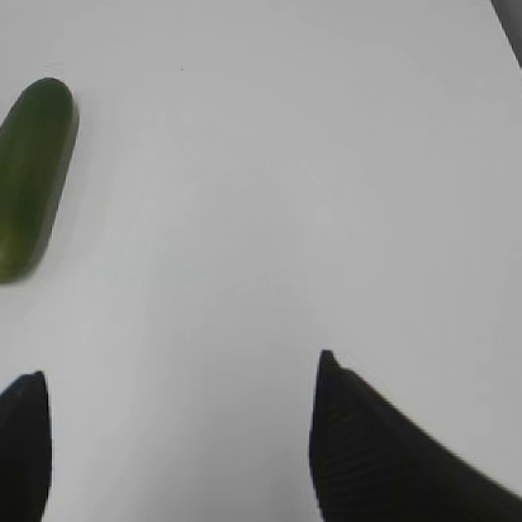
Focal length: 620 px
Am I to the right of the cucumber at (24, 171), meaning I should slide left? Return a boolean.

True

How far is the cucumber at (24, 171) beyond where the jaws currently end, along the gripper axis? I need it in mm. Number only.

299

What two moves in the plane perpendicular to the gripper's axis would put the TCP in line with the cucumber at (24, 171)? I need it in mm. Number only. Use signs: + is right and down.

-97, 29

